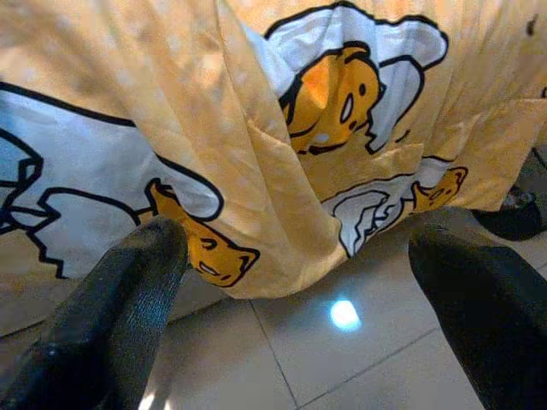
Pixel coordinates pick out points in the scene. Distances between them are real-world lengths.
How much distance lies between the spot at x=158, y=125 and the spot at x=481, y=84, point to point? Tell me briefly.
It comes to 409 mm.

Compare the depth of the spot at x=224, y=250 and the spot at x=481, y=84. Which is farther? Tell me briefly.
The spot at x=481, y=84 lies farther out.

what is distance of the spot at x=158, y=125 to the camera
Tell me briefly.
Approximately 280 mm.

